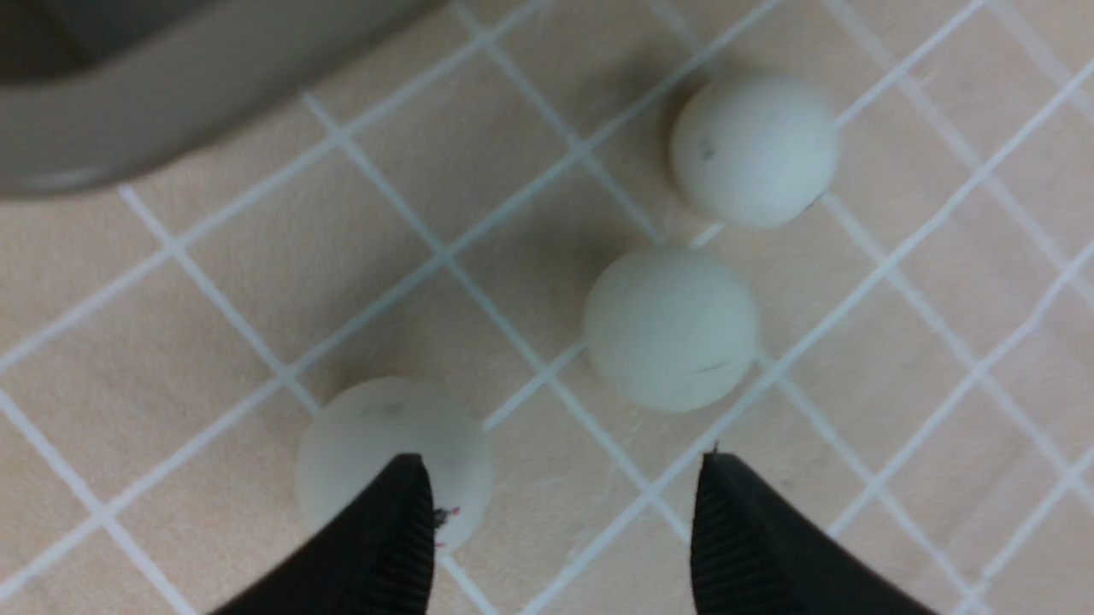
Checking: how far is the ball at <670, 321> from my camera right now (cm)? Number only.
16.0
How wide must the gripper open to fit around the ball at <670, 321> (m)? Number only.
0.038
